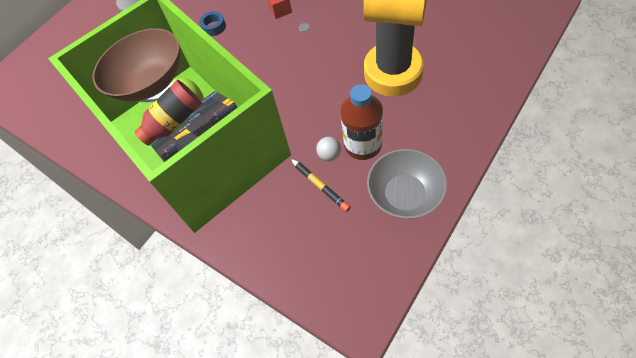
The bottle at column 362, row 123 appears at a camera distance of 695 millimetres.
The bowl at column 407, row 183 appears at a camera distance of 745 millimetres.
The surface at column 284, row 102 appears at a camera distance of 852 millimetres.
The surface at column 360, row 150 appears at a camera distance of 753 millimetres.
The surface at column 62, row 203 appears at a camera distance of 1800 millimetres.
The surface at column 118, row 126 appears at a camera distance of 863 millimetres.
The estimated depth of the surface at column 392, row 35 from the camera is 733 millimetres.
